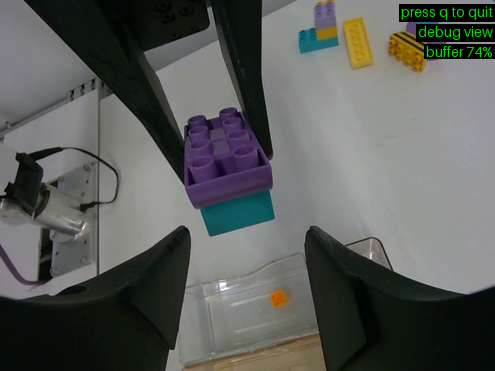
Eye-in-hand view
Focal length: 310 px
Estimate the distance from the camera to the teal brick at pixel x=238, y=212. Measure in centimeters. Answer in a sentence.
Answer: Judging by eye, the teal brick at pixel x=238, y=212 is 12.4 cm from the camera.
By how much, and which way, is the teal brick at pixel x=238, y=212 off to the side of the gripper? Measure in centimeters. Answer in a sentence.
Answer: To be in line with the teal brick at pixel x=238, y=212, the fingertips should slide 0.3 cm to the left.
